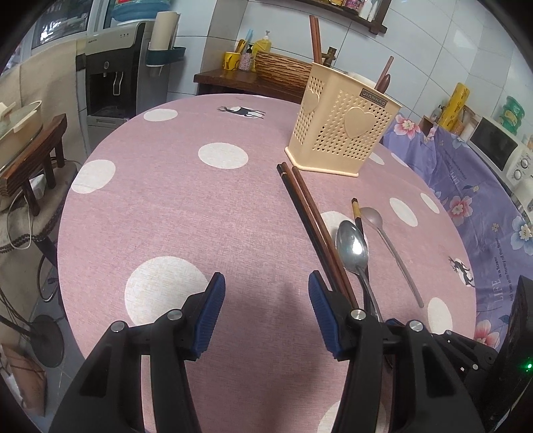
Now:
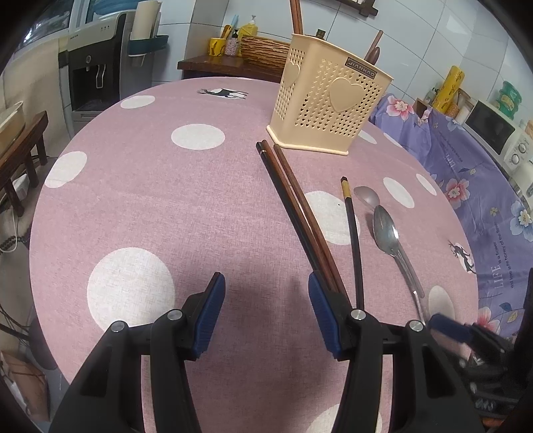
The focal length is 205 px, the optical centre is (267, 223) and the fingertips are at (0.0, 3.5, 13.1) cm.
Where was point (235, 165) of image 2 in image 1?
[259, 186]
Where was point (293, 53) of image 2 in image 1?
[312, 81]
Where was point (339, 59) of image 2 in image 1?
[354, 90]
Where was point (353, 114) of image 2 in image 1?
[365, 140]
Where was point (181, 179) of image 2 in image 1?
[211, 195]
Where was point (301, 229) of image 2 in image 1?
[318, 244]
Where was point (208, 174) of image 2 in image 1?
[236, 193]
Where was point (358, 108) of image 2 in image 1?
[369, 134]
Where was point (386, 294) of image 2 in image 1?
[390, 303]
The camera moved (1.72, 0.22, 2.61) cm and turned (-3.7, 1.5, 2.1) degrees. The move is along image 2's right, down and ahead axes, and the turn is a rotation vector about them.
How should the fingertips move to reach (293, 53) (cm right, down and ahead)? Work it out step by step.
In image 1: (312, 81)
Lens distortion: too large to triangulate
Depth ≈ 18.7 cm
Right of the camera ≈ 3.2 cm
Down from the camera ≈ -21.2 cm
Offset = (right, down, depth) - fingertips = (3.2, -21.2, 18.7) - (0.0, 3.5, 13.1) = (3.2, -24.7, 5.6) cm
Between the fingers? no
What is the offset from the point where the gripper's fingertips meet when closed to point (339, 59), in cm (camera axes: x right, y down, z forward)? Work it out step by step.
In image 1: (354, 90)
Lens distortion: too large to triangulate
Depth ≈ 16.5 cm
Right of the camera ≈ 8.2 cm
Down from the camera ≈ -18.7 cm
Offset = (right, down, depth) - fingertips = (8.2, -18.7, 16.5) - (0.0, 3.5, 13.1) = (8.2, -22.2, 3.4) cm
Between the fingers? no
